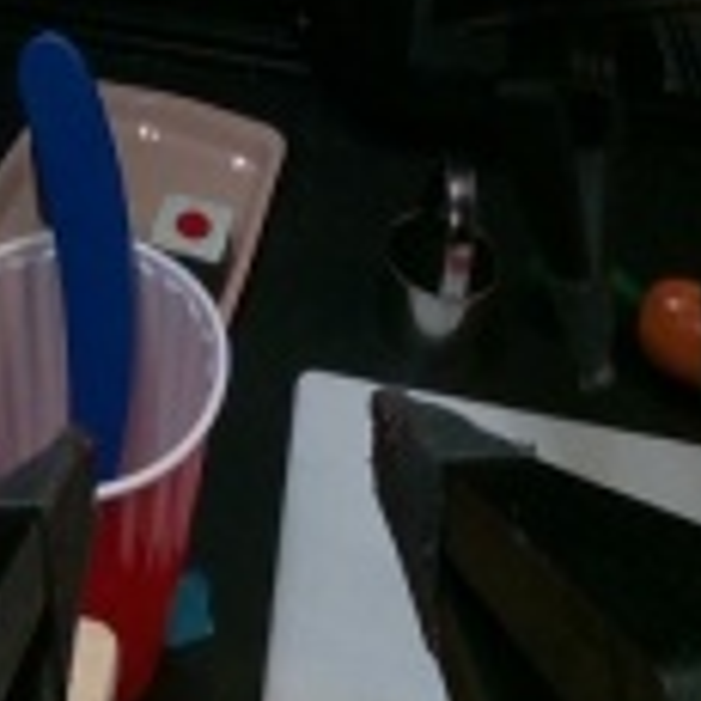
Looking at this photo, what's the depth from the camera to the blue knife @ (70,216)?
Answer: The blue knife @ (70,216) sits 27.6 cm from the camera.
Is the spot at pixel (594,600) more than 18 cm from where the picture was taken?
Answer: No
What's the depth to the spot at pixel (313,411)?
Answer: From the lens, the spot at pixel (313,411) is about 39.3 cm away.
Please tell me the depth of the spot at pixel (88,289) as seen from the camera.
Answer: The spot at pixel (88,289) appears at a camera distance of 28.0 cm.
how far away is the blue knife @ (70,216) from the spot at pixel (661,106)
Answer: The segment joining the spot at pixel (661,106) and the blue knife @ (70,216) has a length of 39.4 cm.
